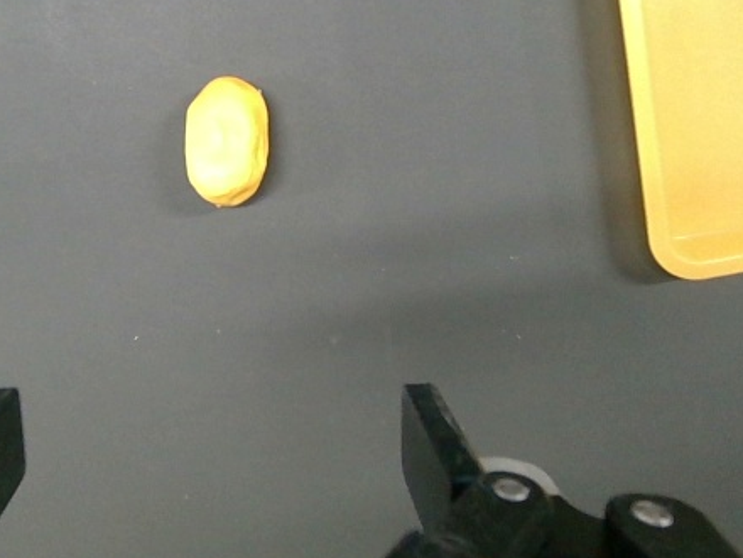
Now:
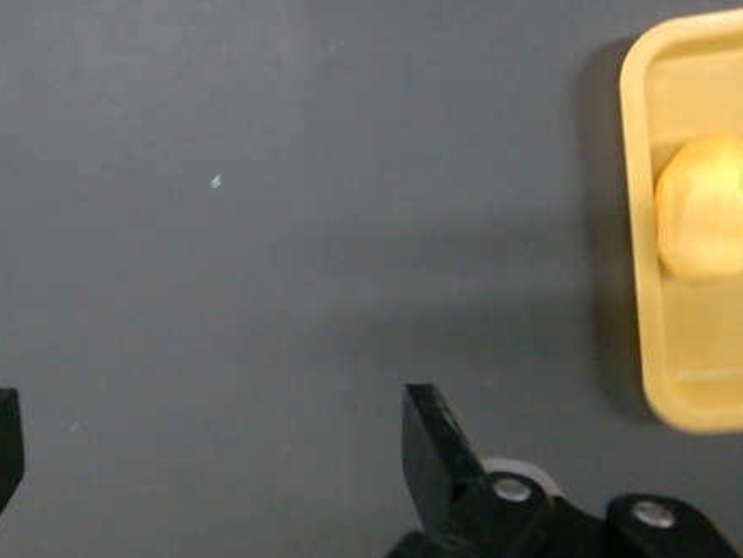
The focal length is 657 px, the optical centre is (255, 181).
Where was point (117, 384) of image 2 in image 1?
[175, 294]
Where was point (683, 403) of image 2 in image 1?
[687, 257]
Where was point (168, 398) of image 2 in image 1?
[224, 302]
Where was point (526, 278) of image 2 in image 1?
[542, 163]
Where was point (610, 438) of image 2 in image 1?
[622, 302]
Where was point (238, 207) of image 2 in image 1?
[282, 116]
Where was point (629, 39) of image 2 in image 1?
out of view
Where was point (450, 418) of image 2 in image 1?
on the gripper
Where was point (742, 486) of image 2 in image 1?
[733, 332]
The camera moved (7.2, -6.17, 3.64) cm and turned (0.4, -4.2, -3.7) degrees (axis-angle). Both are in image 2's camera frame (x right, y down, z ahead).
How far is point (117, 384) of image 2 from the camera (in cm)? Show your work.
In image 1: (175, 294)
Lens distortion: small
Corrected for the turn = (175, 294) rotated by (-0.4, 4.2, 3.7) degrees = (216, 294)
Parallax in x = 216 - 117 = 99 px
Pixels from centre = 216 - 255 = -39 px
Depth = (focal length * move right - pixels from centre * move ahead) / parallax = (657 * 7.2 - (-39) * 3.64) / 99 = (4730.4 - (-141.96)) / 99 = 4872.36 / 99 = 49.2 cm
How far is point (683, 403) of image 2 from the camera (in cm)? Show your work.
In image 1: (687, 257)
Lens distortion: small
Corrected for the turn = (687, 257) rotated by (-0.4, 4.2, 3.7) degrees = (754, 297)
Parallax in y = 297 - 403 = -106 px
Pixels from centre = 297 - 181 = 116 px
Depth = (focal length * move down - pixels from centre * move ahead) / parallax = (657 * (-6.17) - 116 * 3.64) / (-106) = (-4053.69 - 422.24) / (-106) = -4475.93 / (-106) = 42.2 cm
